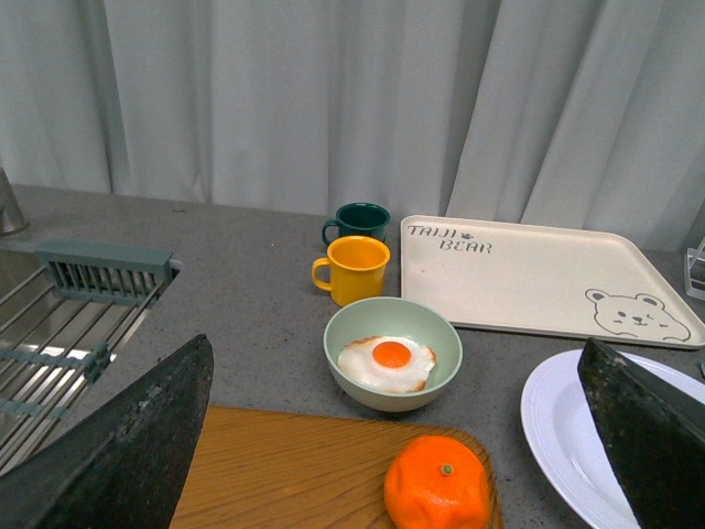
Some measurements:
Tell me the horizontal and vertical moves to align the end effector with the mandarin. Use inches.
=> 1.9 in to the right, 8.1 in down
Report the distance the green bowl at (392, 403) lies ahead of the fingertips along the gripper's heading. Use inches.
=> 7.6 in
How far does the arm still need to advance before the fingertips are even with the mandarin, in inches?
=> 4.1 in
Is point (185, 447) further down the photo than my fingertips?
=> yes
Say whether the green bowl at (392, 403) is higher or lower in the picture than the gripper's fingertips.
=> lower
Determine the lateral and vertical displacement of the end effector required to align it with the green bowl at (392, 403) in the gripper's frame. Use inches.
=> 1.0 in to the right, 8.8 in down
